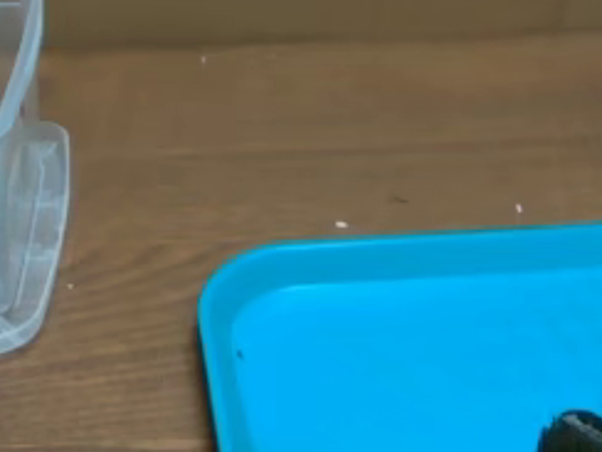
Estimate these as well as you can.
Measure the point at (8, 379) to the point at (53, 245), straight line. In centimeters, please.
7.8

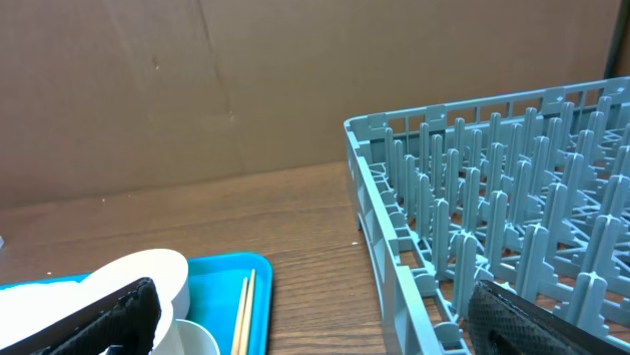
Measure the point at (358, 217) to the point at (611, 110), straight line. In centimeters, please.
41.8

